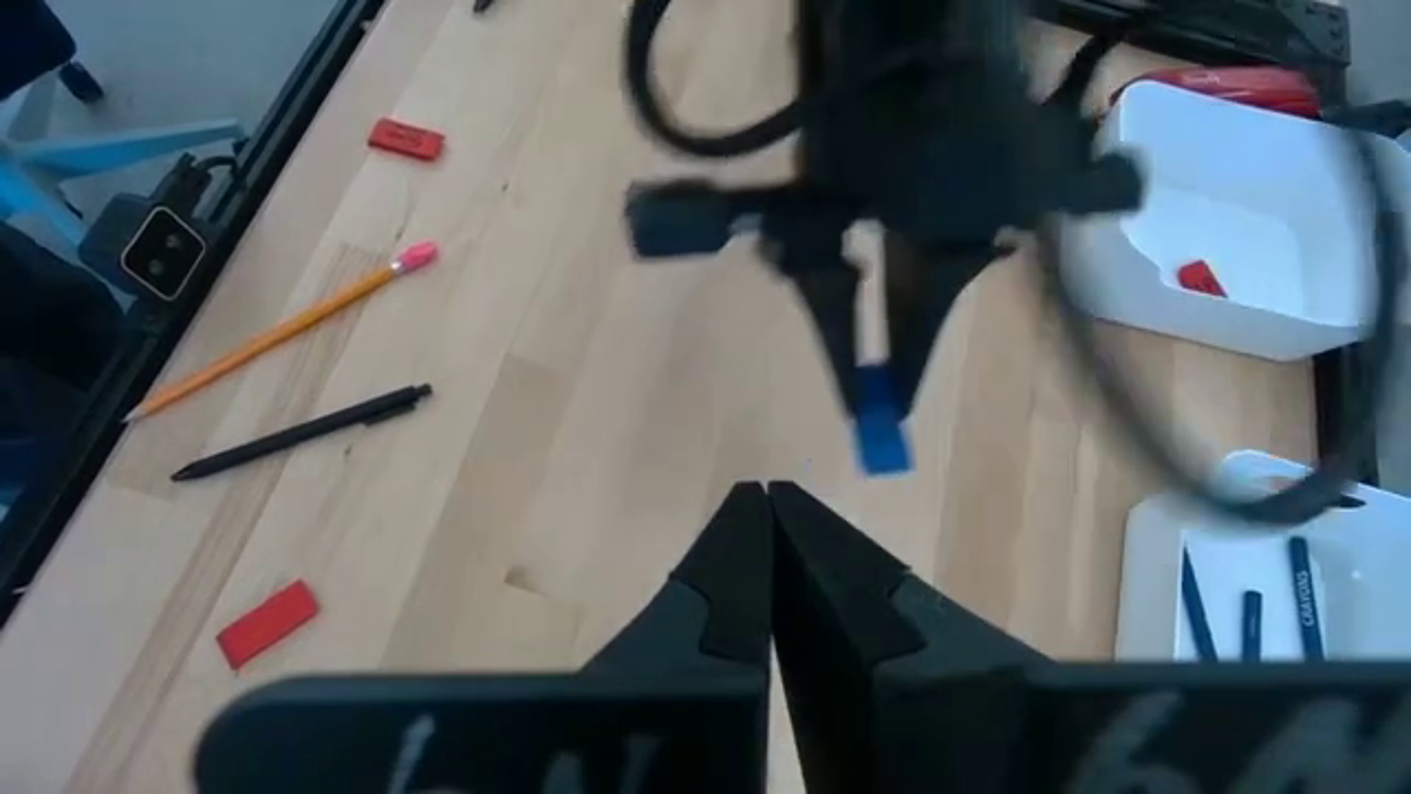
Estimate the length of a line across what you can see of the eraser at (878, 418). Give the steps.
Actual size ≈ 4.4 cm
Endpoints: (871, 365), (886, 474)
Apparent size = √((886 − 871)² + (474 − 365)²) = 110 px
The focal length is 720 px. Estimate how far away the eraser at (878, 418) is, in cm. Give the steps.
Distance = focal length × actual size / apparent size = 720 × 4.4 / 110 = 28.8 cm
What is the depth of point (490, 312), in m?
0.453
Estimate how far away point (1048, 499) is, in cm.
44.0
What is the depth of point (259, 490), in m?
0.401
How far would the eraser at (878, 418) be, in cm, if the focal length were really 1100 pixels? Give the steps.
Distance = focal length × actual size / apparent size = 1100 × 4.4 / 110 = 44.0 cm
